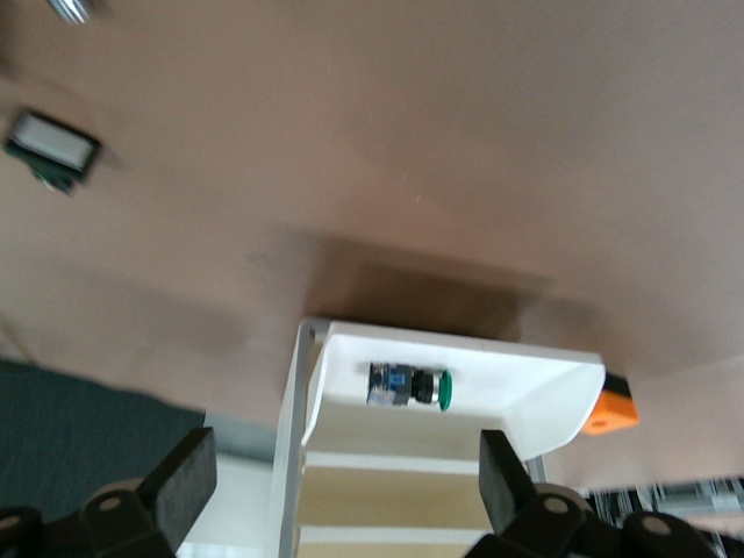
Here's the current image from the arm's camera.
left or right of the gripper, the drawer near (x=512, y=384)? Answer in JSON.
Answer:
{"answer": "right"}
Which way must you shift to be aligned with the button near (x=409, y=387): left or right? Answer in JSON.
Answer:
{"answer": "right"}
Given the gripper's current pointing direction, how far ahead of the fingertips is the drawer near (x=512, y=384)? [meters] Answer in JSON.
Answer:
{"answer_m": 0.382}
what depth is the button near (x=409, y=387) at
[meters] Answer in JSON.
Answer:
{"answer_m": 0.483}
